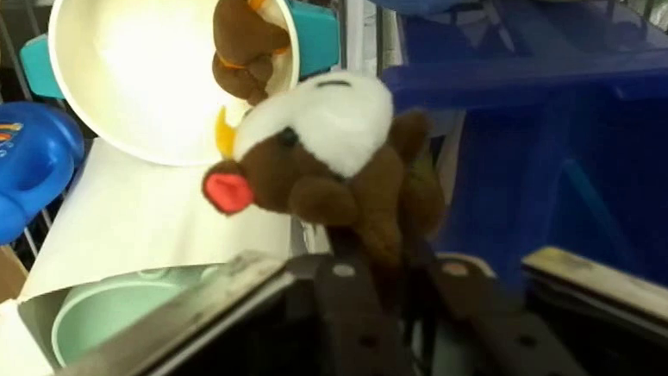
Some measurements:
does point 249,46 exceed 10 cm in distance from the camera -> Yes
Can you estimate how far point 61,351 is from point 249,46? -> 18.8 cm
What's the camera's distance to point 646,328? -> 11.4 cm
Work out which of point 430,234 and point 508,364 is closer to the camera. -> Point 508,364
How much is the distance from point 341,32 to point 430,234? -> 19.0 cm
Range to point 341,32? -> 33.1 cm
